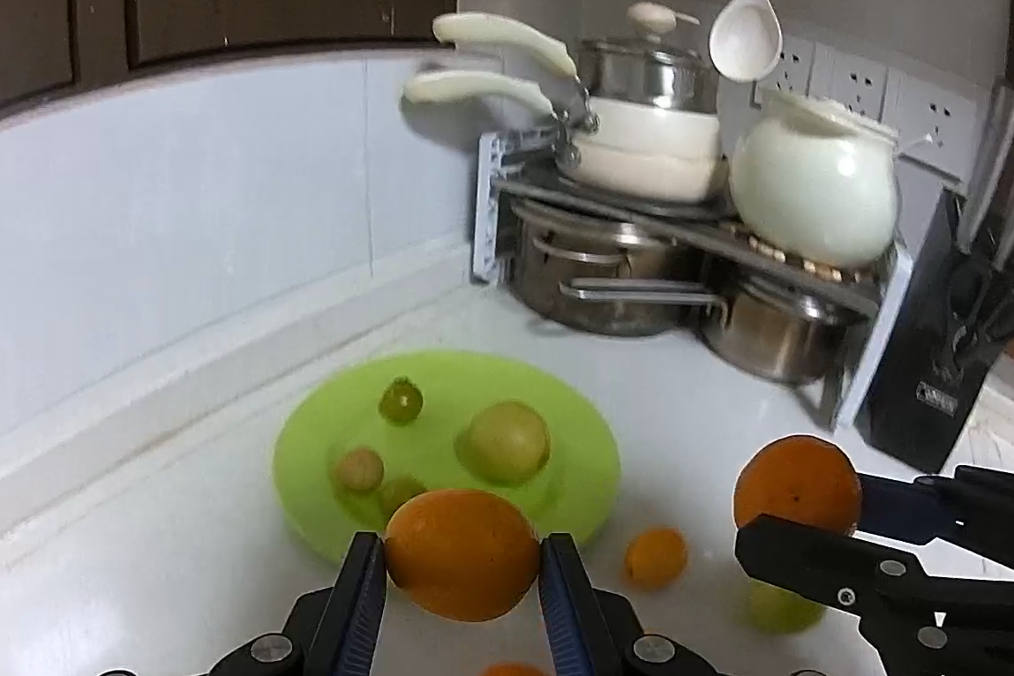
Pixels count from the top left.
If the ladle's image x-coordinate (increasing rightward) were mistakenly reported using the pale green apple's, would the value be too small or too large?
Too small.
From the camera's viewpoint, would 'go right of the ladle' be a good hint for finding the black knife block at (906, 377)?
Yes.
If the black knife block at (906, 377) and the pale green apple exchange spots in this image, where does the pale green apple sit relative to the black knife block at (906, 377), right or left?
Right.
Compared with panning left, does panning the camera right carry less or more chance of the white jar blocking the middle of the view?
More.
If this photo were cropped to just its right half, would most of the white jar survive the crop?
Yes.
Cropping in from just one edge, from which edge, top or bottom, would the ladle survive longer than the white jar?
Bottom.
